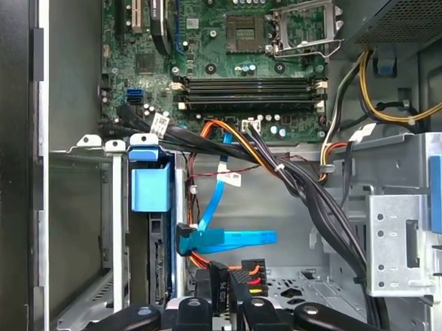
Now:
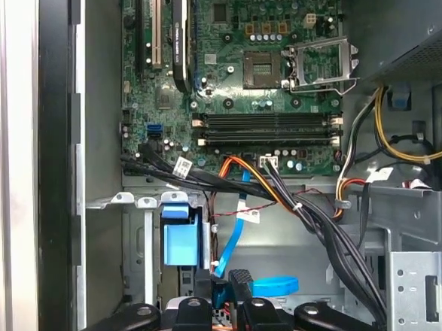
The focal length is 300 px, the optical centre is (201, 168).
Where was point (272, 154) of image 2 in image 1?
[255, 118]
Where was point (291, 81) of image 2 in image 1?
[275, 46]
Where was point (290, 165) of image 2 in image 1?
[273, 131]
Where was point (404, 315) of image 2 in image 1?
[384, 261]
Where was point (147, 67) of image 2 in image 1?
[128, 31]
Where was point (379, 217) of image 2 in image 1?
[362, 176]
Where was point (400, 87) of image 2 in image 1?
[386, 52]
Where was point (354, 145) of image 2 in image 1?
[339, 110]
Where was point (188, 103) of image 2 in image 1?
[169, 68]
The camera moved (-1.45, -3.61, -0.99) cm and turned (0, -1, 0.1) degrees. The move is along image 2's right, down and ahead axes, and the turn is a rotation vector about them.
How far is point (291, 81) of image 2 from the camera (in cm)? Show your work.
Same point in image 1: (275, 46)
Lens distortion: small
Without the rotation = (275, 46) rotated by (0, 1, -0.1) degrees = (280, 45)
Shift in y = 45 - 81 = -36 px
Pixels from centre = 45 - 168 = -123 px
Depth = (focal length * move down - pixels from centre * move ahead) / shift = (300 * (-3.61) - (-123) * (-0.99)) / (-36) = (-1083 - 121.77) / (-36) = -1204.77 / (-36) = 33.5 cm
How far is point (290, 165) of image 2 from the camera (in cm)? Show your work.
Same point in image 1: (273, 131)
Lens distortion: small
Without the rotation = (273, 131) rotated by (0, 1, -0.1) degrees = (278, 131)
Shift in y = 131 - 165 = -34 px
Pixels from centre = 131 - 168 = -37 px
Depth = (focal length * move down - pixels from centre * move ahead) / shift = (300 * (-3.61) - (-37) * (-0.99)) / (-34) = (-1083 - 36.63) / (-34) = -1119.63 / (-34) = 32.9 cm
